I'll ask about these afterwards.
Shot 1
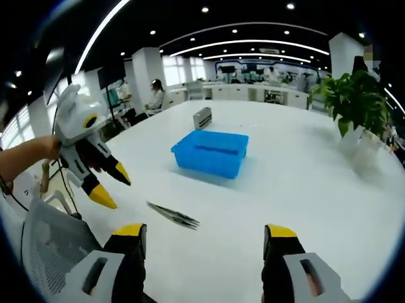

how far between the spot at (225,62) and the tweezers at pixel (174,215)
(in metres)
6.66
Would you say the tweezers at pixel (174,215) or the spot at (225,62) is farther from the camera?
spot at (225,62)
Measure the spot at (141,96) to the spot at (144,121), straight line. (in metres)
3.81
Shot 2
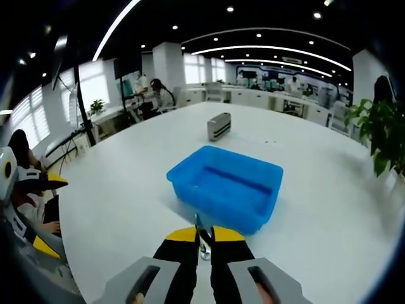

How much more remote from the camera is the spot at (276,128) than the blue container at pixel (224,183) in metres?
0.26
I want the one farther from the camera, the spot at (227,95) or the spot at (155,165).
spot at (227,95)
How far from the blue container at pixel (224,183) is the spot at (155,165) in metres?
0.18
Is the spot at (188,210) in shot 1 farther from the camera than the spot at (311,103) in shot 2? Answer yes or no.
No
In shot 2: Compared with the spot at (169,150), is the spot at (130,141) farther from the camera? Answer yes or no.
Yes
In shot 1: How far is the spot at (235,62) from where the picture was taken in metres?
4.62
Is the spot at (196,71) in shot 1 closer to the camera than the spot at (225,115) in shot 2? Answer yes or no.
No
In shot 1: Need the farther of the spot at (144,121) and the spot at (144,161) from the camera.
spot at (144,121)
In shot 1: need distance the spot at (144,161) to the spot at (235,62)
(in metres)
6.29
